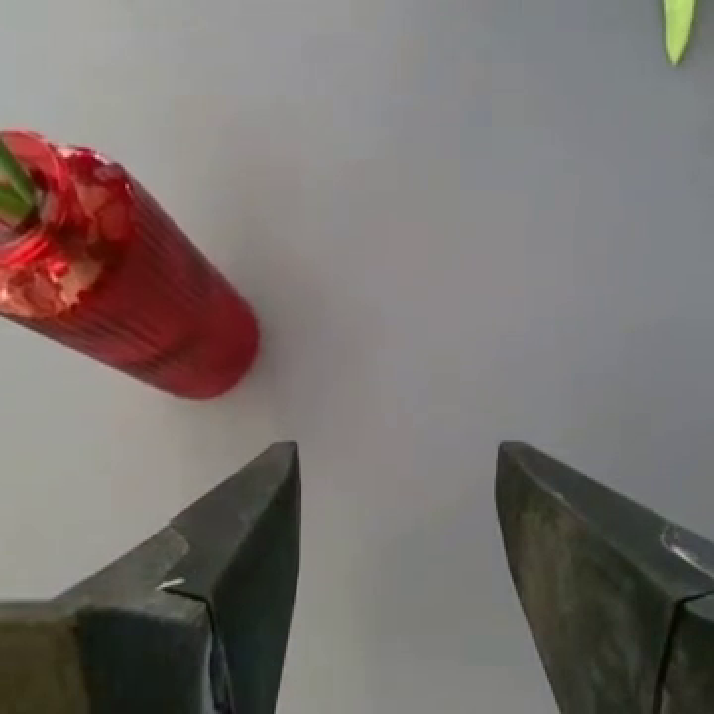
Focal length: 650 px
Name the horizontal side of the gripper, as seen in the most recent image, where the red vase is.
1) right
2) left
2) left
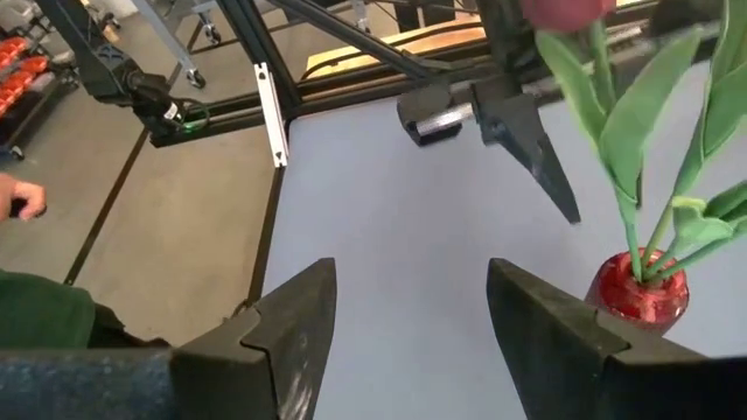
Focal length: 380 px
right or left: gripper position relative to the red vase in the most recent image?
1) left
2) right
1) left
